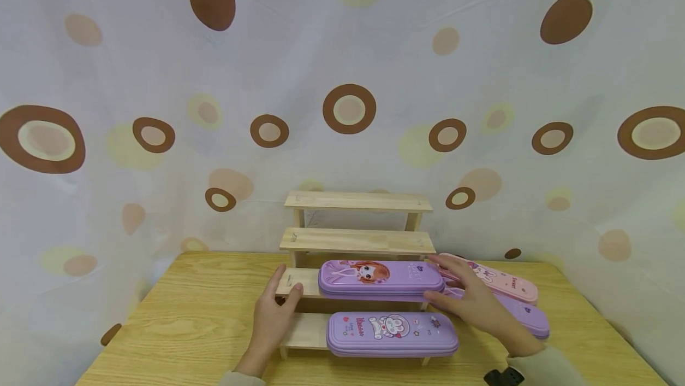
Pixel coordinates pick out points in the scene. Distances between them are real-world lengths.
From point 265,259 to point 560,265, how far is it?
79.4 cm

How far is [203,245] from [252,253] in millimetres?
130

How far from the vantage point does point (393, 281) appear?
1.515ft

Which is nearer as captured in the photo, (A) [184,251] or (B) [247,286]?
(B) [247,286]

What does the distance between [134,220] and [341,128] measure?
47.7cm

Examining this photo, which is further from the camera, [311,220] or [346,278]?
[311,220]

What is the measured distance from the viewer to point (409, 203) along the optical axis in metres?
0.551

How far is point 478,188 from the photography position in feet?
2.135

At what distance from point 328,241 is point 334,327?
0.544 feet

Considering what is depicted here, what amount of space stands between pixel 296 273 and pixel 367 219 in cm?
21.7

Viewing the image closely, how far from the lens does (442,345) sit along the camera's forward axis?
1.409ft

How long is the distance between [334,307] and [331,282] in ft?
0.411

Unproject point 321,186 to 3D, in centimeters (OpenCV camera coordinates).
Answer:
(-4.8, -1.7, 61.4)

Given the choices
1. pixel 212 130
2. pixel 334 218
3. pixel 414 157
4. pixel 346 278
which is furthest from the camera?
pixel 334 218

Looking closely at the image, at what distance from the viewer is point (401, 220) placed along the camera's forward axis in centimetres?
63.7

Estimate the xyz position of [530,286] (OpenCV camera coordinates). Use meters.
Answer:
(0.404, 0.223, 0.588)

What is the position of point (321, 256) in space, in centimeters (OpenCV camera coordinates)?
(-5.7, 19.1, 73.5)

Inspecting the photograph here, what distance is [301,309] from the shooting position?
52.5 cm

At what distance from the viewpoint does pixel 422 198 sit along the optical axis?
1.851ft

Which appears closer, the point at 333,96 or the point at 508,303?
the point at 333,96

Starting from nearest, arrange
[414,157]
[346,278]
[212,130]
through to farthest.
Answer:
1. [346,278]
2. [212,130]
3. [414,157]

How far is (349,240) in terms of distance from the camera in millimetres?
530

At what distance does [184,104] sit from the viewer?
18.94 inches
